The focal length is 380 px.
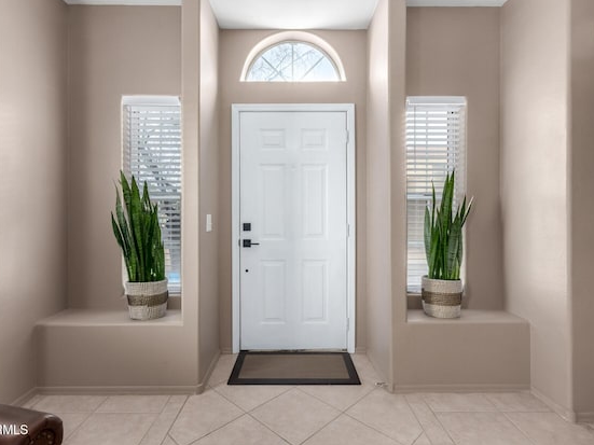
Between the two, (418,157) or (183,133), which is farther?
(418,157)

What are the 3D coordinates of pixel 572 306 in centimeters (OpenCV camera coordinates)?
(155, 47, 214)

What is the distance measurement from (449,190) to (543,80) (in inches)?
33.9

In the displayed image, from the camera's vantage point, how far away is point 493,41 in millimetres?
2897

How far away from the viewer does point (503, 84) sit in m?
2.84

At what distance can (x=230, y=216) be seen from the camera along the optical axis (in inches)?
125

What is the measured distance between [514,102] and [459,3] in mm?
880

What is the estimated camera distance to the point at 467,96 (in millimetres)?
2907

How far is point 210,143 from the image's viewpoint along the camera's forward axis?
2867 mm

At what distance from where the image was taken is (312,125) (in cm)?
318

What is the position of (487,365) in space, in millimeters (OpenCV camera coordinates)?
(1254, 943, 2510)

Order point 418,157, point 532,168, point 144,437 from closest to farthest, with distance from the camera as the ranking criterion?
point 144,437 → point 532,168 → point 418,157

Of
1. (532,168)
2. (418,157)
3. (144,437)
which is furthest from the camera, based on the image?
(418,157)

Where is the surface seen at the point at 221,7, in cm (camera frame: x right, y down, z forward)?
(-57, -162, 284)

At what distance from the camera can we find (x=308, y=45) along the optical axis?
10.7 feet

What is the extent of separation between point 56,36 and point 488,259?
360 cm

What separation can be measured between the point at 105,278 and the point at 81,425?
3.59 ft

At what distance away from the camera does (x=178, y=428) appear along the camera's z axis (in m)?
2.10

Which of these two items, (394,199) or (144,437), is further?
(394,199)

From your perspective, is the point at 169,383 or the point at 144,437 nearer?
the point at 144,437

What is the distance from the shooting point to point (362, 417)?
2.20 m

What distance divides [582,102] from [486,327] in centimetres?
146

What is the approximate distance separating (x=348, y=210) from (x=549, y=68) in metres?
1.64
